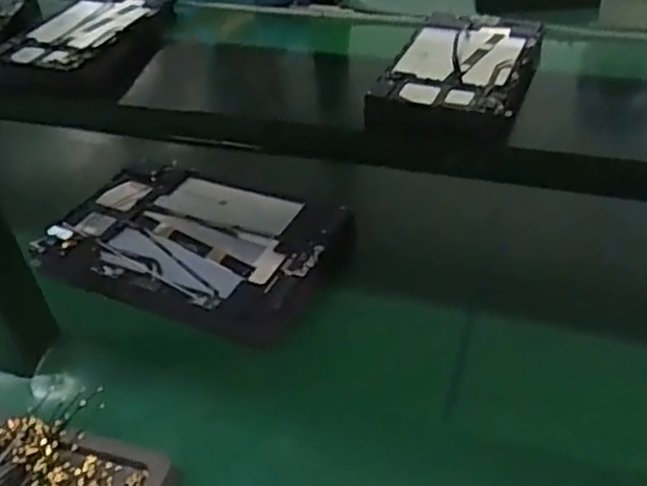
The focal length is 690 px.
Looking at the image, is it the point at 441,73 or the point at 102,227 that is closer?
the point at 102,227

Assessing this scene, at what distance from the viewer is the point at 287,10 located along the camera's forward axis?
1042mm

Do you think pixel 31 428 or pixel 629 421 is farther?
pixel 629 421

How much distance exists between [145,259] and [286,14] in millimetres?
601

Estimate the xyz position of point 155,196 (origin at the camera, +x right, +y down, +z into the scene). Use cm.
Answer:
(-15.6, -4.3, 64.8)

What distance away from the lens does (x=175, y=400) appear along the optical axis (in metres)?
0.487

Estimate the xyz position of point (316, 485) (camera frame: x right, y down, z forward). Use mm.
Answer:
(-4, 151, 430)

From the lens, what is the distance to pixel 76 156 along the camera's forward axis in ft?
4.458

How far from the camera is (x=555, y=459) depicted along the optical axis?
0.426 m

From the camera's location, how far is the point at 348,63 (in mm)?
1064

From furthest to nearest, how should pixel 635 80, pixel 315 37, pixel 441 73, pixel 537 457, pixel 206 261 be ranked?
pixel 635 80, pixel 315 37, pixel 441 73, pixel 206 261, pixel 537 457

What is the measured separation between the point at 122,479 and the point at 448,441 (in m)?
0.204

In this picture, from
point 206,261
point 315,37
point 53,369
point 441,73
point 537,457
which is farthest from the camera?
point 315,37

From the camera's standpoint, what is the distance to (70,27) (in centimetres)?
95.8

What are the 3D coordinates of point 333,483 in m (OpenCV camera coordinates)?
(0.006, 0.149, 0.428)

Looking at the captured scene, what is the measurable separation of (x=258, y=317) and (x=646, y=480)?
0.280 m

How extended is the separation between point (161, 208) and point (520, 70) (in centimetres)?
44.9

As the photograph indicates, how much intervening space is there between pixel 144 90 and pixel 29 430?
5.195ft

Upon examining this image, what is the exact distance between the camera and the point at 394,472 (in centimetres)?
42.9

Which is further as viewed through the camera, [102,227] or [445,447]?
[102,227]

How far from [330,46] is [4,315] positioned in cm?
70.8

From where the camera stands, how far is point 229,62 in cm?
160.3

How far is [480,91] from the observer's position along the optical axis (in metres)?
0.753
